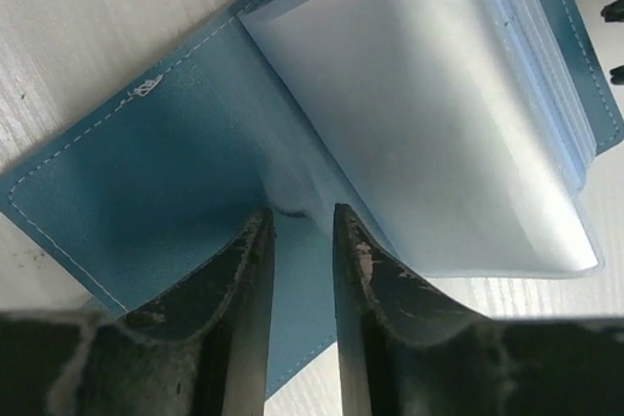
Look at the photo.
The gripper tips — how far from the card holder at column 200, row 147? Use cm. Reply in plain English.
It measures 3.5 cm.
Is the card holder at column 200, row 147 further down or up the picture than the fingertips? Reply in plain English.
In the picture, the card holder at column 200, row 147 appears further up.
